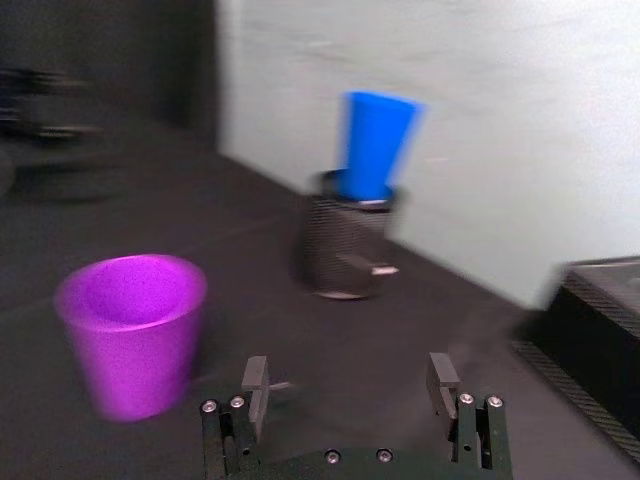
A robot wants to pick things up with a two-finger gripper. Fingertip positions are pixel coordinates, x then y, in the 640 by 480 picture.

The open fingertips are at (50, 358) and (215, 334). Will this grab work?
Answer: Yes

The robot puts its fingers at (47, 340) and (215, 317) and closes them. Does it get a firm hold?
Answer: Yes

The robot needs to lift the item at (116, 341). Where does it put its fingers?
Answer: [[51, 340], [213, 320]]

